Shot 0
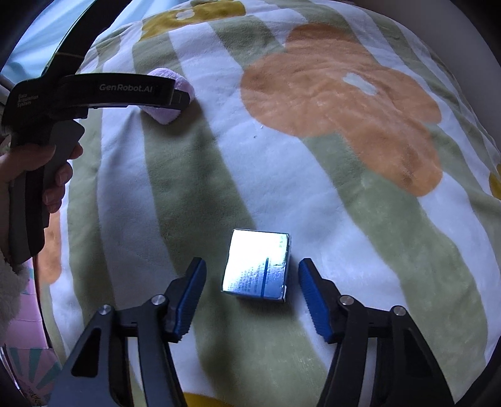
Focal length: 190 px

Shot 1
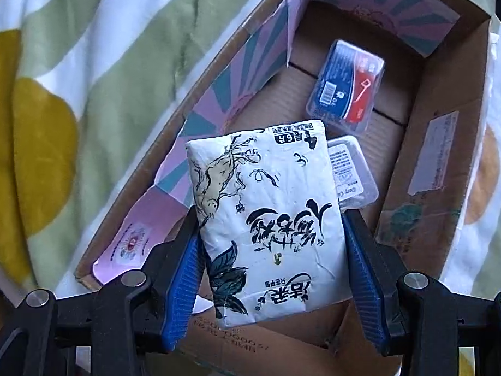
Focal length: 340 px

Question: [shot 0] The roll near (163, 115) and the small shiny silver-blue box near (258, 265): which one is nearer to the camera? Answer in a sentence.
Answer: Between the roll near (163, 115) and the small shiny silver-blue box near (258, 265), the one closer to the camera is the small shiny silver-blue box.

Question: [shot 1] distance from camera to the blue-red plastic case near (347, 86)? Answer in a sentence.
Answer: Along the camera's viewing axis, the blue-red plastic case near (347, 86) is 27.3 centimetres out.

